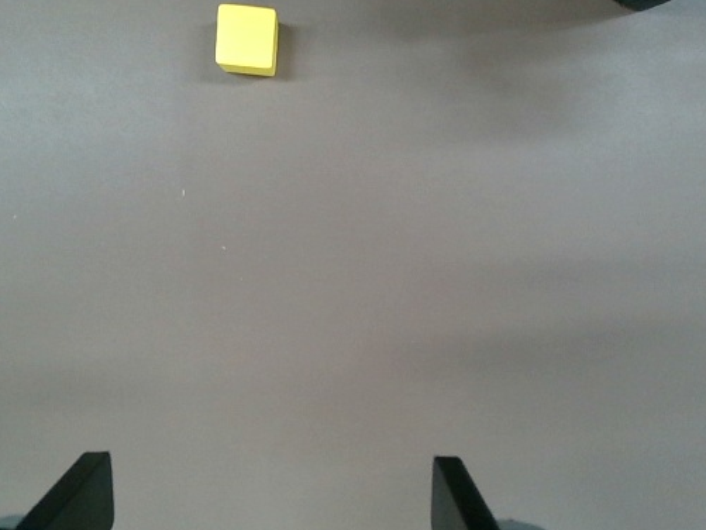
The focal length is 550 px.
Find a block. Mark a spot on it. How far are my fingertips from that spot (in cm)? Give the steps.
Where the fingertips would meet: at (277, 470), depth ~ 16.4 cm
Block: at (247, 38), depth ~ 47.2 cm
Ahead = object depth - fingertip depth = 47.2 - 16.4 = 30.8 cm
Right of the fingertips ~ -4.7 cm
Down from the fingertips ~ -26.2 cm
Straight-line distance = sqrt(ahead**2 + right**2 + down**2) = sqrt(30.8**2 + (-4.7)**2 + (-26.2)**2) = 40.7 cm
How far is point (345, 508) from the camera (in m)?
0.622
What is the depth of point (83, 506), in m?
0.131
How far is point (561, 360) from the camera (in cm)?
58.5
